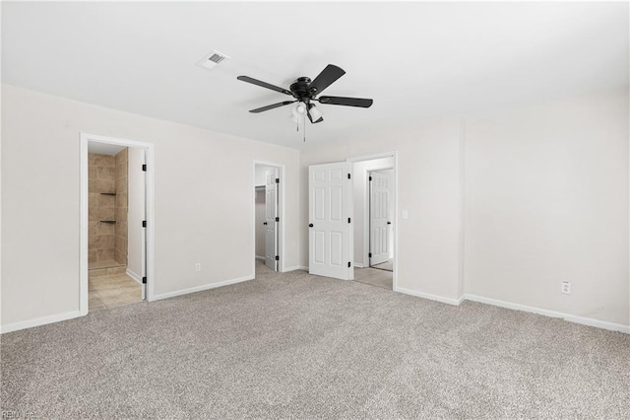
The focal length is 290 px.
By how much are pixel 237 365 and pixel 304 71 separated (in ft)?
8.09

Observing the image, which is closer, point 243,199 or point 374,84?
point 374,84

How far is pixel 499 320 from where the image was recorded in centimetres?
320

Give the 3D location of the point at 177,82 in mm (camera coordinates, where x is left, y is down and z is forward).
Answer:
(1298, -1205, 2756)

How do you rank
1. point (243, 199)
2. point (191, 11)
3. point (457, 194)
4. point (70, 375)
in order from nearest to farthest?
point (191, 11), point (70, 375), point (457, 194), point (243, 199)

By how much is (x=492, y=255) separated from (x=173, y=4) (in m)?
4.13

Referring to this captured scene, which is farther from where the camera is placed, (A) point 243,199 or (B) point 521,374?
(A) point 243,199

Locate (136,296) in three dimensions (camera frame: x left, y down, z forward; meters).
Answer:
(2.56, 1.23, 4.17)

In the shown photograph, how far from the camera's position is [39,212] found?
120 inches

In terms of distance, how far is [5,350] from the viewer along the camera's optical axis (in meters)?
2.50

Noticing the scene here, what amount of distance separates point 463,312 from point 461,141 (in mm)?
2138

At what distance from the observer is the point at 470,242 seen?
3.92 meters

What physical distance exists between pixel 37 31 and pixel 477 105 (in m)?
3.98

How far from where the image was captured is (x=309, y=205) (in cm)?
546

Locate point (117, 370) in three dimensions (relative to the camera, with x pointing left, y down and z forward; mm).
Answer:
(1500, 1215, 2215)

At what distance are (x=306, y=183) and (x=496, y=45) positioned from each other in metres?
3.96

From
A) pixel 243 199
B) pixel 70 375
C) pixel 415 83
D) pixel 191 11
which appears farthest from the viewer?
pixel 243 199

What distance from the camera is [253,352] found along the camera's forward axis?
2.49 meters

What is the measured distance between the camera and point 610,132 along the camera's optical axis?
2979mm

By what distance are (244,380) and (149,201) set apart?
278 centimetres

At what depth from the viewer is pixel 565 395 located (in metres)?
1.92

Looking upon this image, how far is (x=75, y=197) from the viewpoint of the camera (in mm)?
3254

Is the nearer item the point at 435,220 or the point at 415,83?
the point at 415,83
